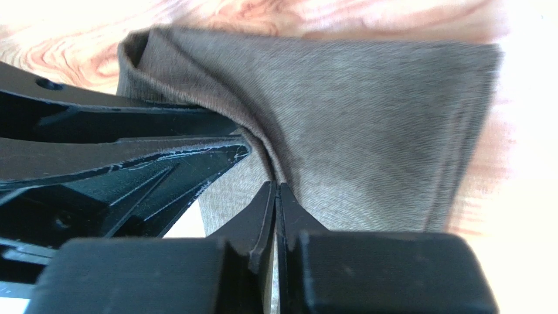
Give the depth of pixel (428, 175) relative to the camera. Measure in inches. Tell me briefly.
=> Measured from the camera, pixel (428, 175) is 5in away.
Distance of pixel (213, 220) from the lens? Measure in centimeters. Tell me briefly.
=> Pixel (213, 220) is at a depth of 22cm.
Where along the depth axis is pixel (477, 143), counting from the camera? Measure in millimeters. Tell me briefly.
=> From the lens, pixel (477, 143) is about 115mm away.
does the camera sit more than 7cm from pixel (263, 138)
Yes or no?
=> yes
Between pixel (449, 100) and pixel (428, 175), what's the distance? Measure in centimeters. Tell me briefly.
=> Taking depth into account, pixel (449, 100) and pixel (428, 175) are 3cm apart.
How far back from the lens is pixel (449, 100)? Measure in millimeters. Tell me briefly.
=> The depth of pixel (449, 100) is 109mm.
